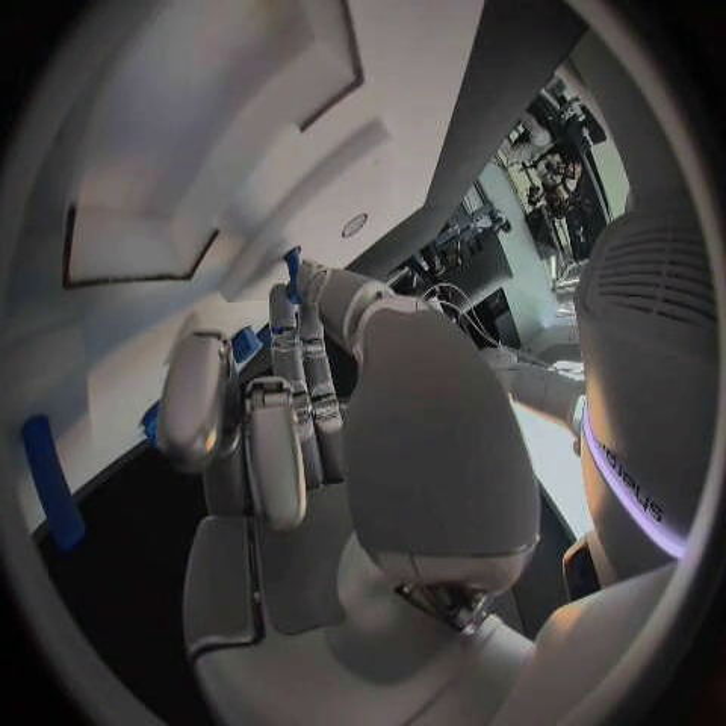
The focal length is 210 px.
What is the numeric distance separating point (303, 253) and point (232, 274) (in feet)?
0.16

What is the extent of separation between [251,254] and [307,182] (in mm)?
41

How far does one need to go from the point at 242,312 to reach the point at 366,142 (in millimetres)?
121

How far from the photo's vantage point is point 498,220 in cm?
104.2

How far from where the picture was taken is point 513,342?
240.2cm

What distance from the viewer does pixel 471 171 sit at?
0.627 feet

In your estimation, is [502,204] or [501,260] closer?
[501,260]

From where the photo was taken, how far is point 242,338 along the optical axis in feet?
0.50

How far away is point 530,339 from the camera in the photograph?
234.2 cm

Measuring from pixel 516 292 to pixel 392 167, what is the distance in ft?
10.24

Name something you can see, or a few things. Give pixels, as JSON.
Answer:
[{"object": "blue bar", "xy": [50, 481]}]

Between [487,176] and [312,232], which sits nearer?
[312,232]

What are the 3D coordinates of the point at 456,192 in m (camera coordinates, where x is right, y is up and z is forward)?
(0.145, 0.203, 0.243)

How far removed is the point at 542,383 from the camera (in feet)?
1.13

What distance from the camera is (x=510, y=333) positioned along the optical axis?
239.2cm

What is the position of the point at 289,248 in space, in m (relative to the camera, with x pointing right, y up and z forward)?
(-0.040, 0.053, 0.107)

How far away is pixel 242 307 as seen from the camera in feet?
0.43

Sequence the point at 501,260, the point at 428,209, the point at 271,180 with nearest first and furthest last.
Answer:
the point at 271,180
the point at 428,209
the point at 501,260
